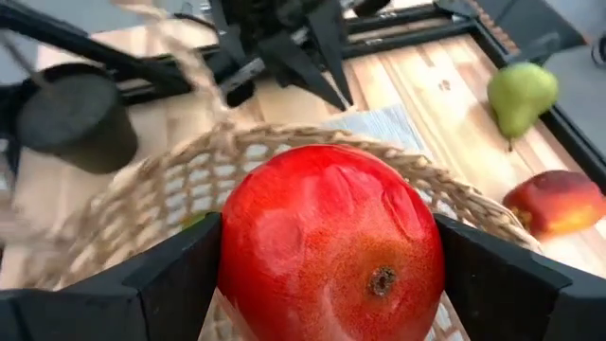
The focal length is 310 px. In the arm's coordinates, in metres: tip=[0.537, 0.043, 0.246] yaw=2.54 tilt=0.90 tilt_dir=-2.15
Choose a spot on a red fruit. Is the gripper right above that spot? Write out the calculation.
Red fruit: at (330, 241)
Where the gripper would land: (330, 223)
Gap right in the image ≈ -0.003 m
Gap up in the image ≈ -0.014 m
Image right, in the arm's axes = (cos(yaw), sin(yaw)) = (cos(2.54), sin(2.54)) = (-0.824, 0.566)
Image up, in the arm's axes = (-sin(yaw), cos(yaw)) = (-0.566, -0.824)
Move = gap right * image right + gap up * image up = -0.003 * (-0.824, 0.566) + (-0.014) * (-0.566, -0.824) = (0.010, 0.010) m
New position = tip + move = (0.537, 0.043) + (0.010, 0.010) = (0.547, 0.053) m
Distance to move = sqrt(0.010^2 + 0.010^2) = 0.014 m
Lined up (within 0.02 m)? 0.014 < 0.02, so yes
